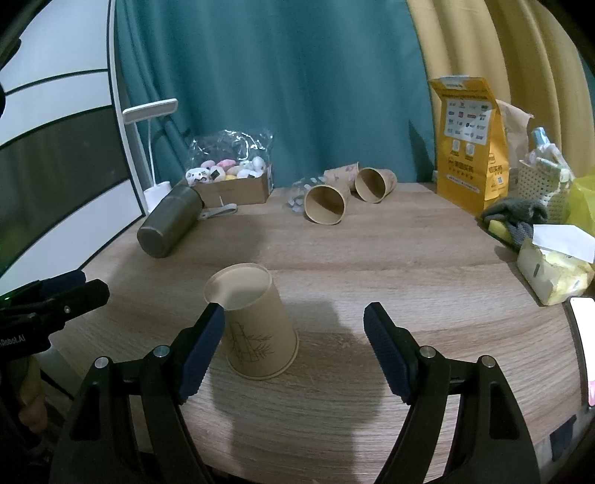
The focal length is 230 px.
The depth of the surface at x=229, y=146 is 21.0 in.
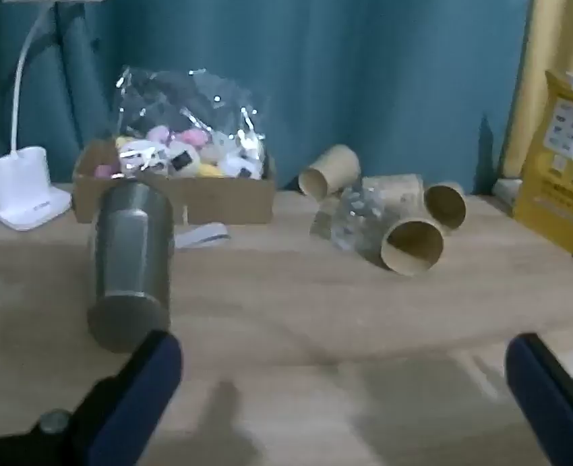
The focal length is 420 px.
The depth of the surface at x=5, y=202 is 18.2 in.
